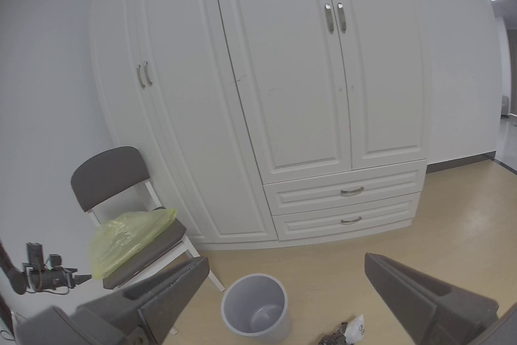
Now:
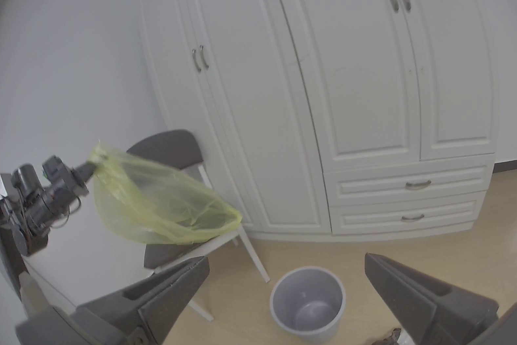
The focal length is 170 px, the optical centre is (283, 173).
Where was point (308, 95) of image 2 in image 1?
[245, 115]
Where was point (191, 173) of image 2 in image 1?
[139, 189]
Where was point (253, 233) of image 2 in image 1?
[205, 245]
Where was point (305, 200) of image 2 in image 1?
[249, 211]
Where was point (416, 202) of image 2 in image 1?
[352, 207]
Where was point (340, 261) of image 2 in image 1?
[288, 264]
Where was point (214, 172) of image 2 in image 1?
[162, 188]
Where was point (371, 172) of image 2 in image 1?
[307, 183]
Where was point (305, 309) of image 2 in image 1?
[259, 312]
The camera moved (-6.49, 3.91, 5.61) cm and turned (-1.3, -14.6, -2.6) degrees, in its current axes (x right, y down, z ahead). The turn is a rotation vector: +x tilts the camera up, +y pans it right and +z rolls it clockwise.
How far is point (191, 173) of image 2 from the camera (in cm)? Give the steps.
Match in image 1: (139, 189)
Lens distortion: too large to triangulate
Estimated depth ≈ 93.0 cm
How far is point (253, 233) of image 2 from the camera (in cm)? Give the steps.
Match in image 1: (205, 245)
Lens distortion: too large to triangulate
Estimated depth ≈ 103.4 cm
